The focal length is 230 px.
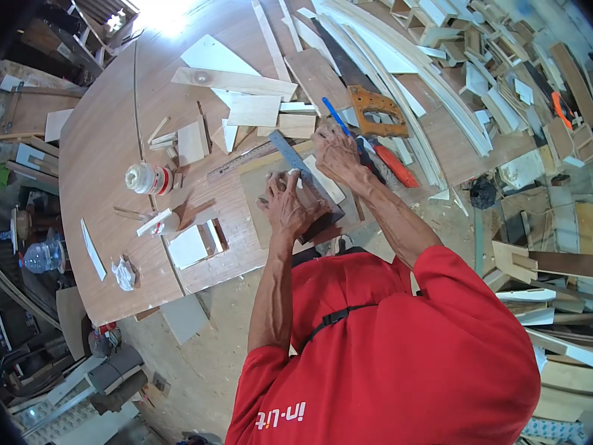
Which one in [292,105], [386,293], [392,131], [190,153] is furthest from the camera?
[190,153]

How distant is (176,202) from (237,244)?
0.733 feet

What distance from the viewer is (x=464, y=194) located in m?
1.149

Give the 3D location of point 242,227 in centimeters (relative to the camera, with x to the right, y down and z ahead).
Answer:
(-13.3, 1.2, 55.3)

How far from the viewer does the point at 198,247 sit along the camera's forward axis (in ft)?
1.707

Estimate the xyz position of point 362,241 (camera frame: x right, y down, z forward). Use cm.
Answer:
(37.7, 10.7, 127.2)

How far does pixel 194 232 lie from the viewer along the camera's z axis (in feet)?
1.704

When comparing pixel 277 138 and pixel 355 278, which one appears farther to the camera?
pixel 277 138

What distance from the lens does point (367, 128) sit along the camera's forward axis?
45.0 cm

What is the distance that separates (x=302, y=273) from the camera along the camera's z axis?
0.595 meters

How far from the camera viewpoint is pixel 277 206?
45.3 centimetres

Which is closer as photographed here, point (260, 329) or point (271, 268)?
point (260, 329)

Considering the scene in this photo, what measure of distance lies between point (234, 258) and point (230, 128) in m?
0.333

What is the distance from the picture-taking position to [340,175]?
406mm

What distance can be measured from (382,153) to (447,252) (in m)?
0.282

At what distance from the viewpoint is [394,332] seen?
0.227 m

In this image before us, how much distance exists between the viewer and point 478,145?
17.01 inches

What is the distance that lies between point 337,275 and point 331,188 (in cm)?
18.9

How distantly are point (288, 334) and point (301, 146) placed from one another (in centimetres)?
39.7

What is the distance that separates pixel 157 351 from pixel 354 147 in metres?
2.145

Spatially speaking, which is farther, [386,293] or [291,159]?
[291,159]

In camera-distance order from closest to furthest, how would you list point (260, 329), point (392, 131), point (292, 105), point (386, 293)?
point (260, 329) < point (386, 293) < point (392, 131) < point (292, 105)

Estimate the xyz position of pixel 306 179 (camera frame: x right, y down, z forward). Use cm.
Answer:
(2.3, -9.7, 50.3)
